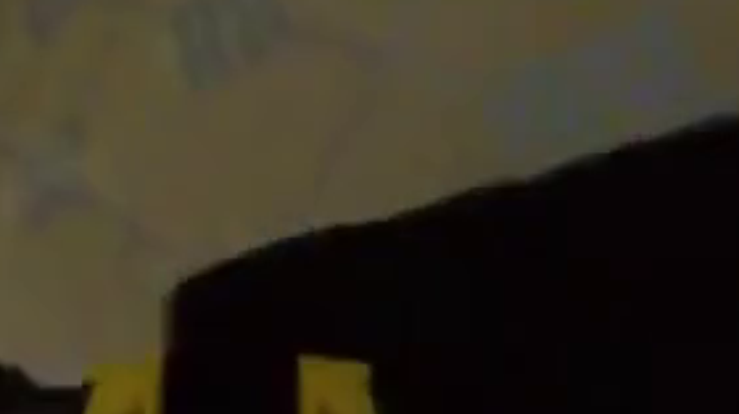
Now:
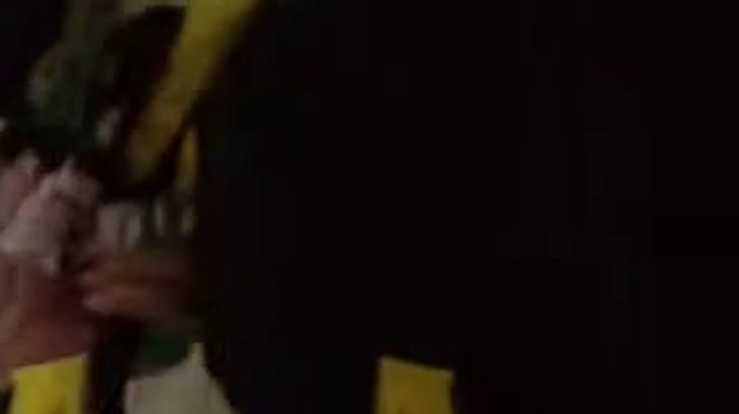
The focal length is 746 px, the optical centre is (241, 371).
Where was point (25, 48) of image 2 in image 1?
out of view
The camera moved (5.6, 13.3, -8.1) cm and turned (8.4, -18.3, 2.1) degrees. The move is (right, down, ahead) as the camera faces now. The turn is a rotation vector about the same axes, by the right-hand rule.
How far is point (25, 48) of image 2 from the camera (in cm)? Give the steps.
In image 1: out of view, so can't triangulate
Depth ≈ 103.6 cm
